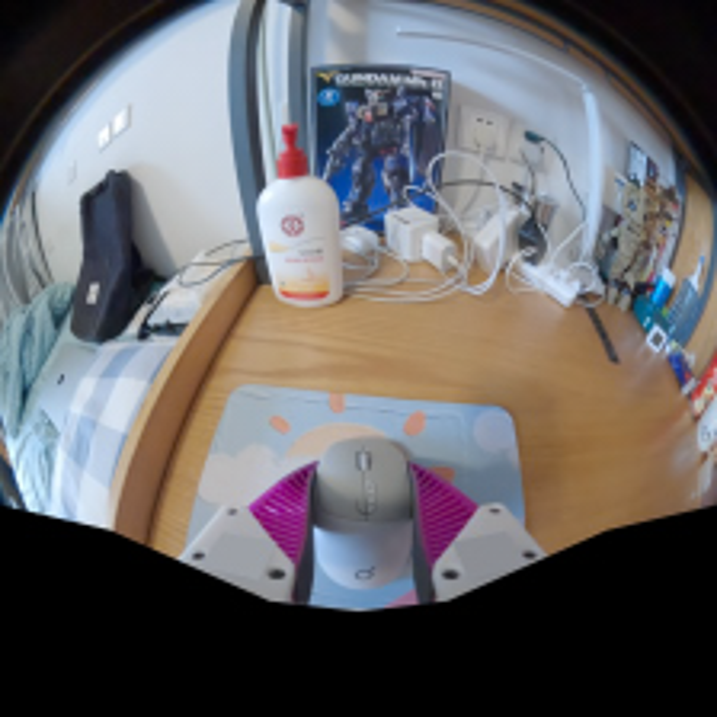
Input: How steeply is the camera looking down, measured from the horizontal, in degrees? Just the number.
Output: 51
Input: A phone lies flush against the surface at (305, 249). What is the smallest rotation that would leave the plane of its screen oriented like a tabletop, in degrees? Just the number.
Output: 90
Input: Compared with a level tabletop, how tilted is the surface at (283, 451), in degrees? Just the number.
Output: 1
